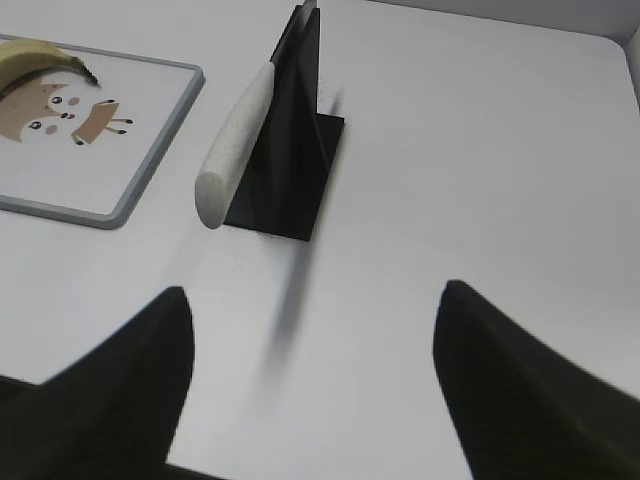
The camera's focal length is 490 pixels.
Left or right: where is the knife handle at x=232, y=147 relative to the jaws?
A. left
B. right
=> A
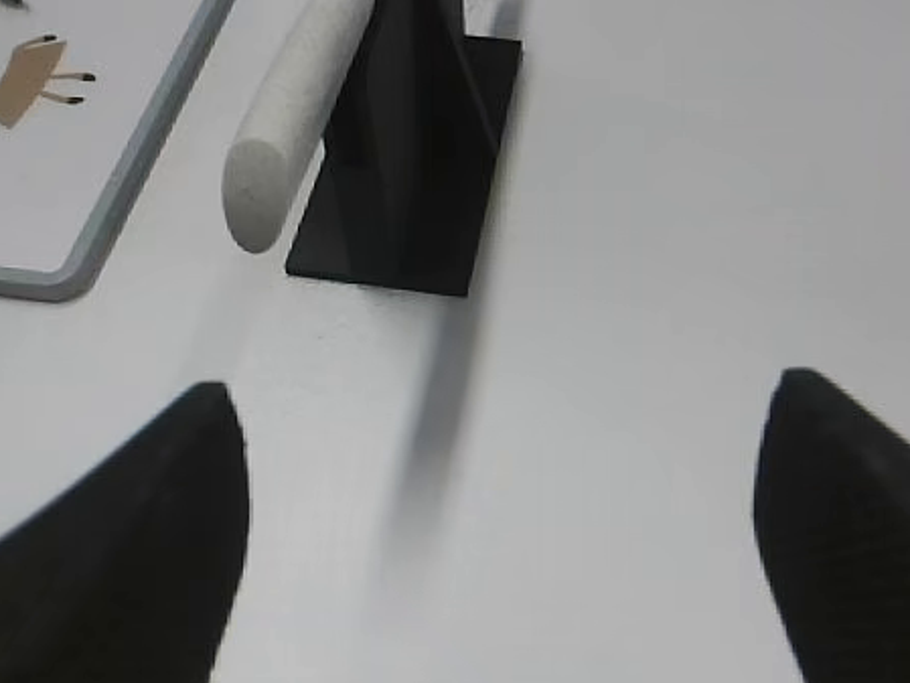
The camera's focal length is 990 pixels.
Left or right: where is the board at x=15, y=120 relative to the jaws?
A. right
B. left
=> B
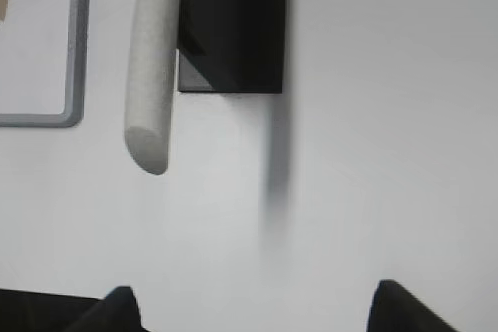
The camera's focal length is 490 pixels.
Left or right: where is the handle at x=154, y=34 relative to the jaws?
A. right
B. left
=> B
